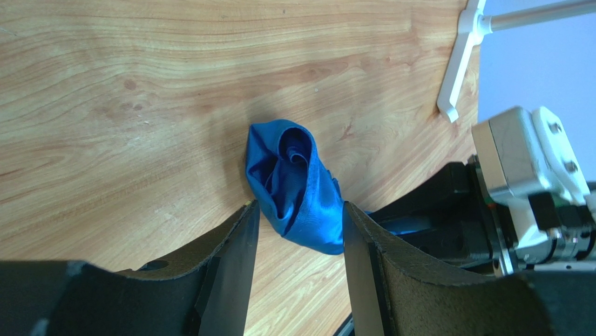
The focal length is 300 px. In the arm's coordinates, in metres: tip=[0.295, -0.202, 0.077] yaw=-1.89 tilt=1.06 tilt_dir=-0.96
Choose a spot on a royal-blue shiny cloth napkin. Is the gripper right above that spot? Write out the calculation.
Royal-blue shiny cloth napkin: at (294, 187)
Going straight down, the gripper lands at: (221, 191)
Error right in the picture ~ 0.028 m
Error up in the picture ~ 0.004 m
Picture right, in the arm's axes = (cos(yaw), sin(yaw)) = (cos(-1.89), sin(-1.89)) = (-0.314, -0.949)
Picture up, in the arm's axes = (-sin(yaw), cos(yaw)) = (0.949, -0.314)
Move = error right * picture right + error up * picture up = 0.028 * (-0.314, -0.949) + 0.004 * (0.949, -0.314) = (-0.005, -0.028) m
New position = tip + move = (0.295, -0.202) + (-0.005, -0.028) = (0.290, -0.230) m
Distance to move = sqrt((-0.005)**2 + (-0.028)**2) = 0.028 m
Lined up (within 0.02 m)? 0.028 >= 0.02, so no
